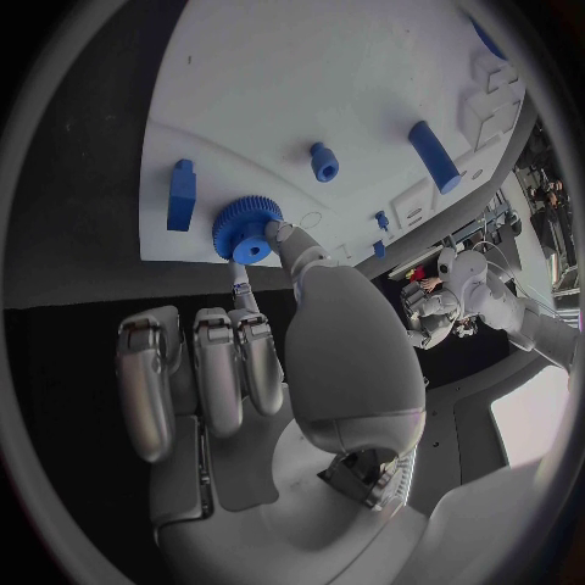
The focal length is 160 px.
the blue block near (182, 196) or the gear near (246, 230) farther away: The gear
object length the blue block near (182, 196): 32 millimeters
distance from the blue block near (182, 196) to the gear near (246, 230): 62 millimeters
